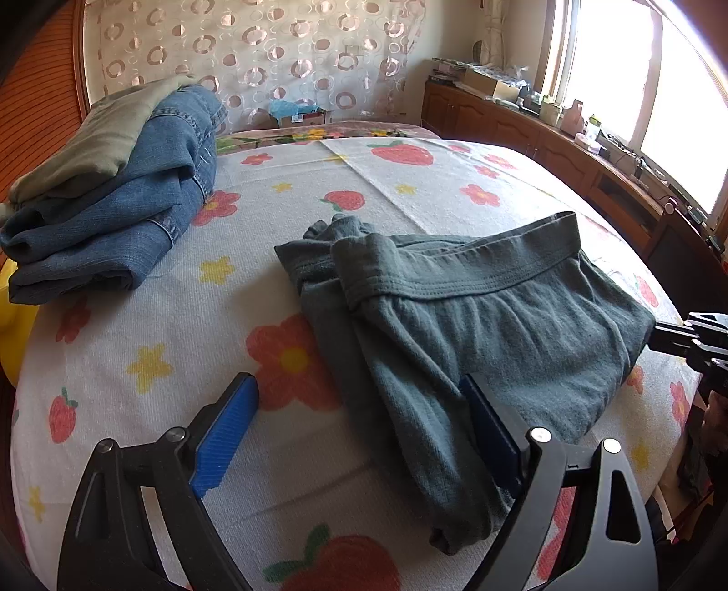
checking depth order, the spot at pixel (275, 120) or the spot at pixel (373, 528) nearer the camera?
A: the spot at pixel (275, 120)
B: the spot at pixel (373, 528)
B
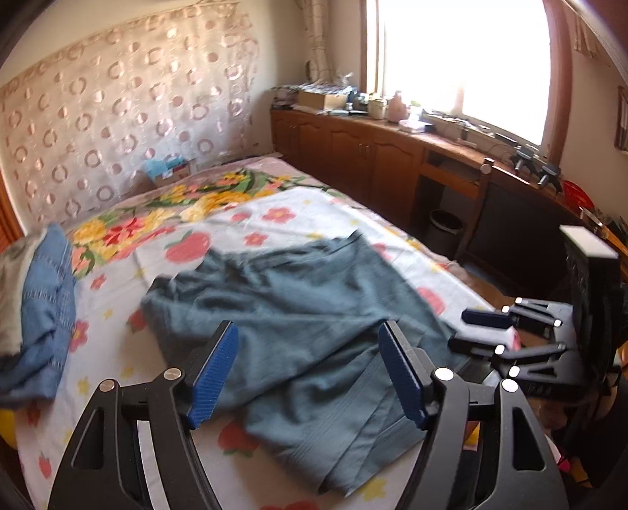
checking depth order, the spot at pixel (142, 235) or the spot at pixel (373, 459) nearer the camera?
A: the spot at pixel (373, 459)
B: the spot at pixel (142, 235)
A
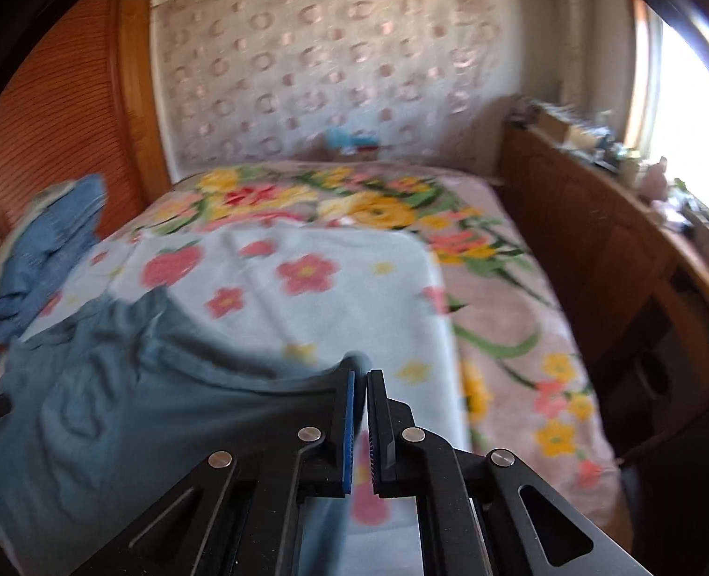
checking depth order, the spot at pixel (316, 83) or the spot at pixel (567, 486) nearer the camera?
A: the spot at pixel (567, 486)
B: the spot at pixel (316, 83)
A
